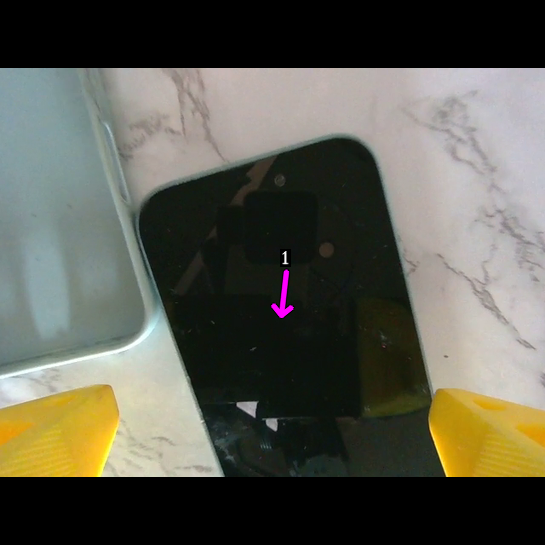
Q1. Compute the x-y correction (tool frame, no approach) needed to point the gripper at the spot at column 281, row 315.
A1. 0.2 cm to the right / 2.0 cm up

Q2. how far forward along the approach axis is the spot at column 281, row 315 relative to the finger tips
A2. 1.5 cm

